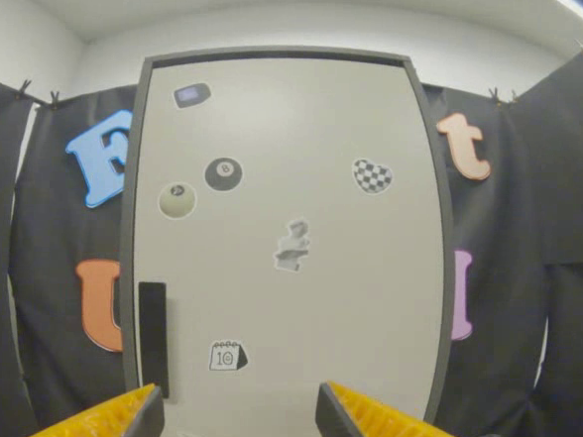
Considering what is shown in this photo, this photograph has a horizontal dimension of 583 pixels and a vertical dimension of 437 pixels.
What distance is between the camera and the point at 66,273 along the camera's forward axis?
2.088 ft

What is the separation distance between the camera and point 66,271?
0.638 m

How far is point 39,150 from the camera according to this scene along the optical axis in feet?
2.325

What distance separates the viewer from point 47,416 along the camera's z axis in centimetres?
53.6

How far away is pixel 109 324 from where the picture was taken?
611 mm

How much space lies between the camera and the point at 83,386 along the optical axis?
0.561 meters
